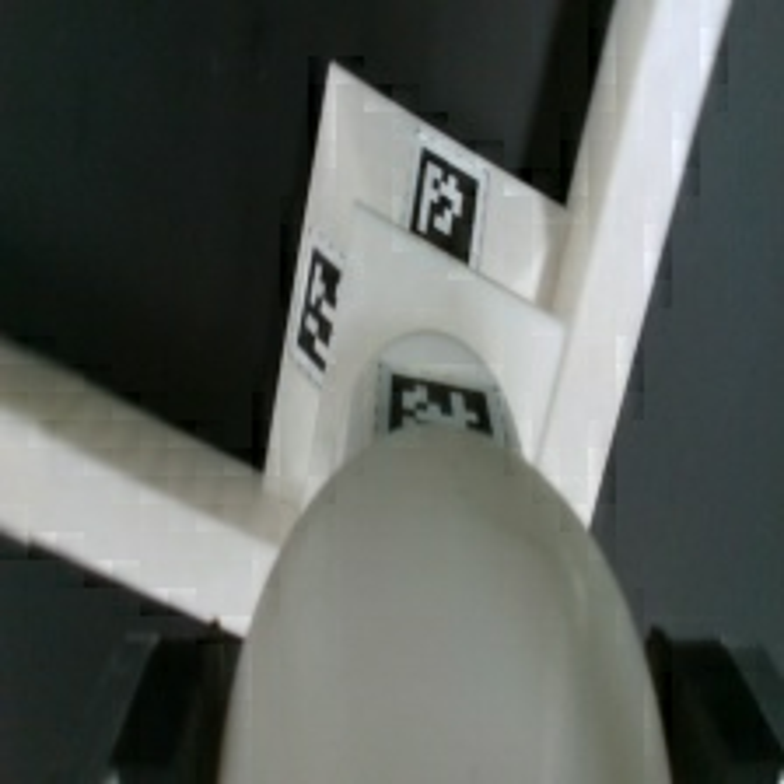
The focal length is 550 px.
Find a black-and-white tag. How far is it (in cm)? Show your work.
Location: (446, 197)
Edges: (411, 196), (480, 205)
Size in pixels = √((480 - 411)² + (205 - 196)²) = 70 px
Real size ≈ 2.3 cm
Depth = focal length × real size / size in pixels = 550 × 2.3 / 70 = 18.1 cm
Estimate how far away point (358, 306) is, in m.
0.133
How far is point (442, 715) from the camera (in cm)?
6.2
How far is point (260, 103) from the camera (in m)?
0.186
